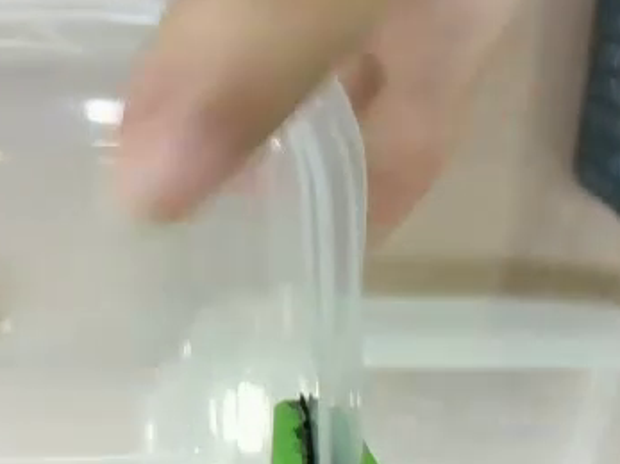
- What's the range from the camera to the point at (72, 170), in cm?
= 28.9
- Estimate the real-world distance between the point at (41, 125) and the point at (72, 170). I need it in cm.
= 2.6
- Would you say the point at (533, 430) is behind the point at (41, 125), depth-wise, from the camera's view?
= yes
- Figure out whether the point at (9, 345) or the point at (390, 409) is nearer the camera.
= point at (9, 345)
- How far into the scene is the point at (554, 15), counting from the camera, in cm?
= 32.2
